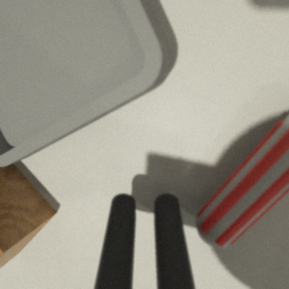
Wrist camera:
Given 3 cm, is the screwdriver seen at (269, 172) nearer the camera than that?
No.
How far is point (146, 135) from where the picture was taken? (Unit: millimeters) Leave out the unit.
100
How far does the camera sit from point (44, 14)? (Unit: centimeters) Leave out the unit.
9.8
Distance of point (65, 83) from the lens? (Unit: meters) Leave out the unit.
0.103
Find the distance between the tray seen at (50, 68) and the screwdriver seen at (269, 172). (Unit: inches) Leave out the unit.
3.7
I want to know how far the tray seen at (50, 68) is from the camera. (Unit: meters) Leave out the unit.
0.104
